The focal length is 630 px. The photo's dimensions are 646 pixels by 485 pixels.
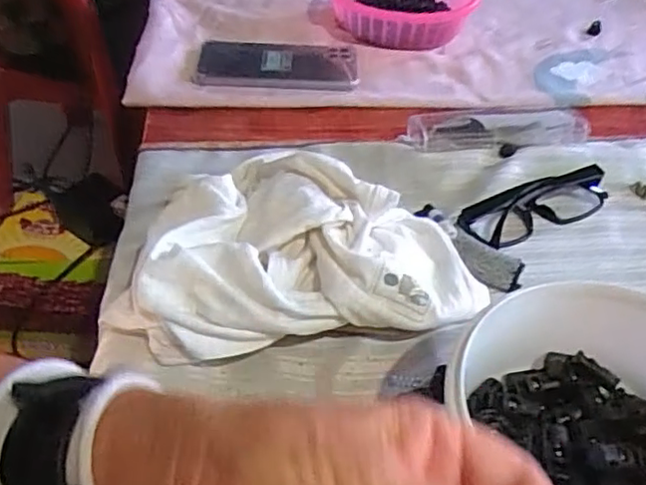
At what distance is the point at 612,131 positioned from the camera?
0.633 metres

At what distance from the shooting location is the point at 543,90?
2.203ft

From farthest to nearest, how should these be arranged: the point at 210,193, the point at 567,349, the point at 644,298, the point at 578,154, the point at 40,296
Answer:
the point at 40,296, the point at 578,154, the point at 210,193, the point at 567,349, the point at 644,298

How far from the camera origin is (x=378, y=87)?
662mm

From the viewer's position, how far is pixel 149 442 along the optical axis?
8.92 inches

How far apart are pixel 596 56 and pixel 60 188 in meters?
0.828

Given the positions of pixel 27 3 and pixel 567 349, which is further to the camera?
pixel 27 3

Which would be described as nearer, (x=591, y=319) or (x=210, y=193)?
(x=591, y=319)

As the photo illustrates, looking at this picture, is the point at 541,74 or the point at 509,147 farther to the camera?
the point at 541,74

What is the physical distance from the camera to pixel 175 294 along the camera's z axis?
0.367 m

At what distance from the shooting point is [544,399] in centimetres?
35.8

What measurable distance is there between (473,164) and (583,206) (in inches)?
3.77

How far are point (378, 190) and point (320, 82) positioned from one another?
0.870 ft

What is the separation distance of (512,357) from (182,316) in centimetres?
19.6

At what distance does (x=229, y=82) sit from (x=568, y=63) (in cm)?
39.5

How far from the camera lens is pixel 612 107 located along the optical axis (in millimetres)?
656

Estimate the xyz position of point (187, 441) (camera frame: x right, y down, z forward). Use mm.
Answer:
(-47, 69, 217)

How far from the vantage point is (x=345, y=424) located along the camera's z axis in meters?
0.207

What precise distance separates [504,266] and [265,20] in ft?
1.603

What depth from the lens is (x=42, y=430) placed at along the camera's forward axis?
0.248 meters

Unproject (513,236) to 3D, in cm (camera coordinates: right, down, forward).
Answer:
(14.8, -0.5, 48.7)

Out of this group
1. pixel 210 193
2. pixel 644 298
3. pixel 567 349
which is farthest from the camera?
pixel 210 193

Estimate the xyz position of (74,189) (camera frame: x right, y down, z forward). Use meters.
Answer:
(-0.413, -0.089, 1.043)
